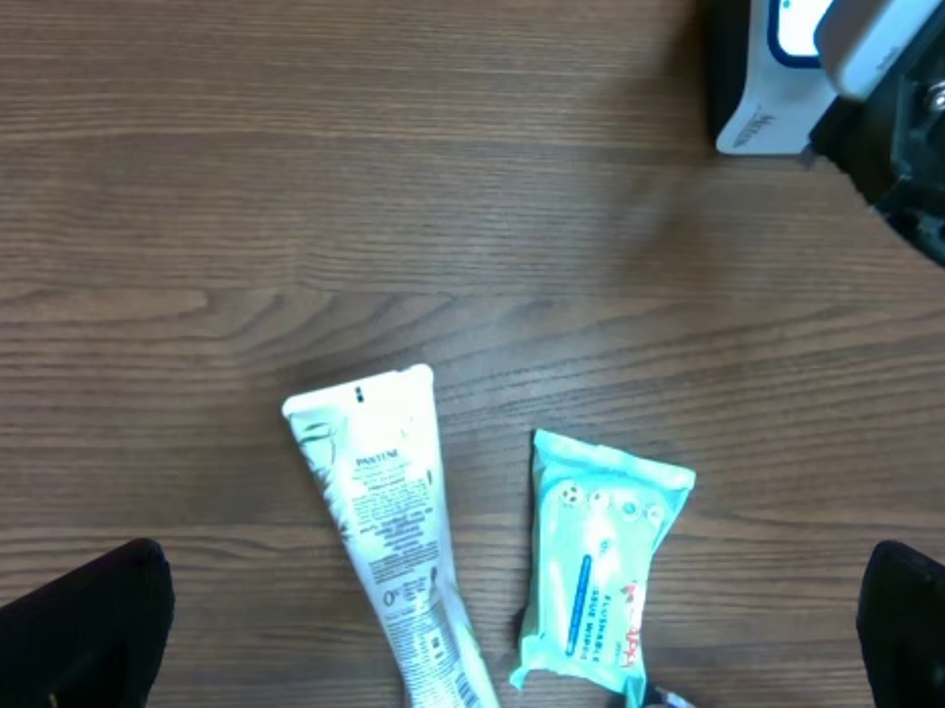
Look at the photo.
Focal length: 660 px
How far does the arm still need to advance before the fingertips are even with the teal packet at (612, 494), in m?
approximately 0.205 meters

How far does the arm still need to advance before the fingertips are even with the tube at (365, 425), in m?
approximately 0.209 meters

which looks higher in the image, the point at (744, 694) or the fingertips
the fingertips

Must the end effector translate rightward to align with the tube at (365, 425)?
no

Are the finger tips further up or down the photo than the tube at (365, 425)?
down

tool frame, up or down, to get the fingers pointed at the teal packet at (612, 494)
down

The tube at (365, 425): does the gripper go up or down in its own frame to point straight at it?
down

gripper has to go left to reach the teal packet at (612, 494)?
no

